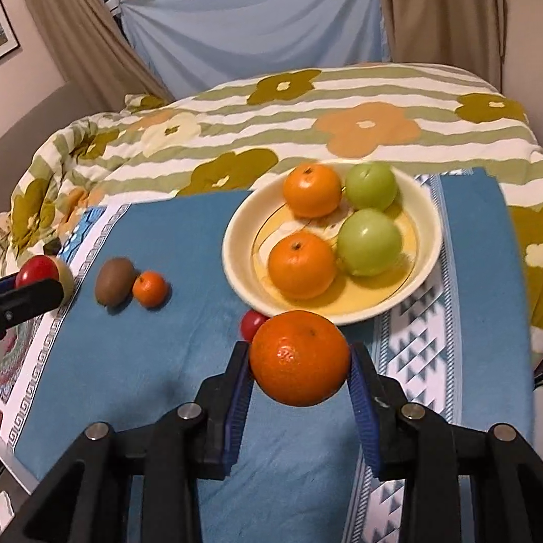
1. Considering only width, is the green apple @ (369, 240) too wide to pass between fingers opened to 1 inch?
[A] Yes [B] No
[A]
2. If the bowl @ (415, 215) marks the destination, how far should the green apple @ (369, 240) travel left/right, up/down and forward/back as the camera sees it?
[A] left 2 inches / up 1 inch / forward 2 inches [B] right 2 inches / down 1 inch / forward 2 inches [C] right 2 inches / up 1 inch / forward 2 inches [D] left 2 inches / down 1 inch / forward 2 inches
[C]
